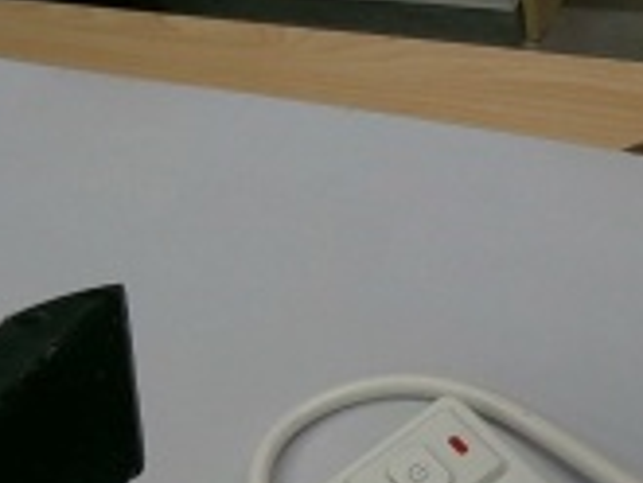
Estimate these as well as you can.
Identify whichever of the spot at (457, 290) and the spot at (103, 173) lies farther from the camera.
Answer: The spot at (103, 173).
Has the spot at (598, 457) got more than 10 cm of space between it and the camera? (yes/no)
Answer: Yes.
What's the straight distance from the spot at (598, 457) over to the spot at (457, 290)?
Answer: About 9.2 cm.
